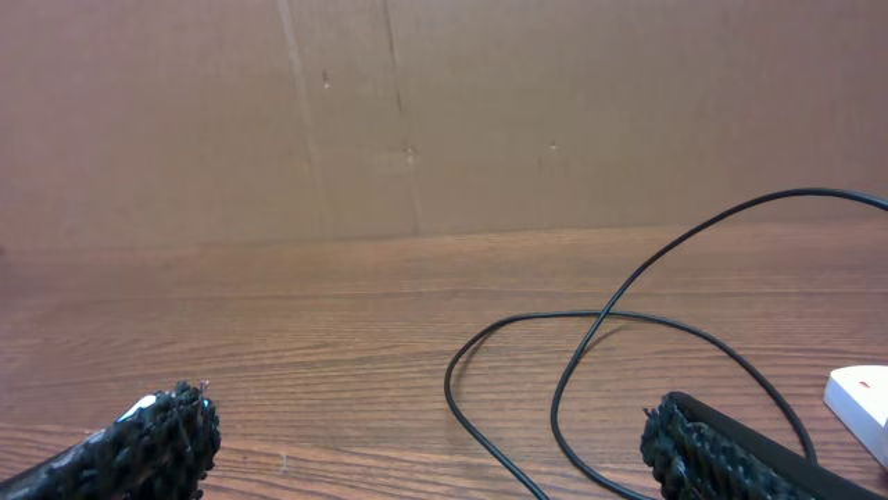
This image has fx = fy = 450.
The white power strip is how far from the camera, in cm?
about 27.8 cm
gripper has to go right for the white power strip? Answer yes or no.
yes
